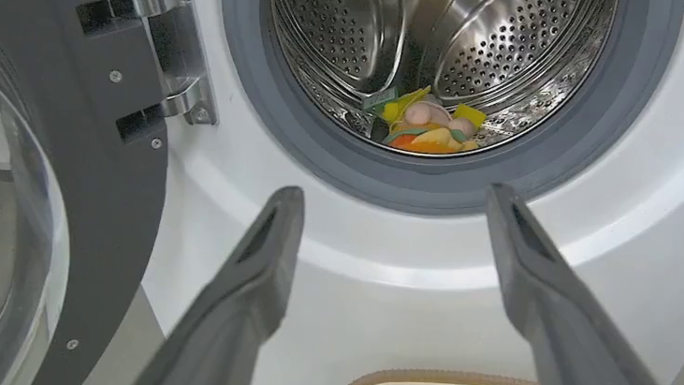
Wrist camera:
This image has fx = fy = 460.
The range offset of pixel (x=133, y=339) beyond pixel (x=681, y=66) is 41.9 cm.
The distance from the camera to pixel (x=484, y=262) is 44.9 cm.
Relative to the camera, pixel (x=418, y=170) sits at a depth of 46.6 cm.
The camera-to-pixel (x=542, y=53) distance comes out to 67.0 cm.
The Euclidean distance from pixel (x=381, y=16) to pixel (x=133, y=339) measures 61.4 cm.
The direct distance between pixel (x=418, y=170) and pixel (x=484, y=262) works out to 11.5 cm.
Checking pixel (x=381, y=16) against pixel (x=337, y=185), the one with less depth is pixel (x=337, y=185).
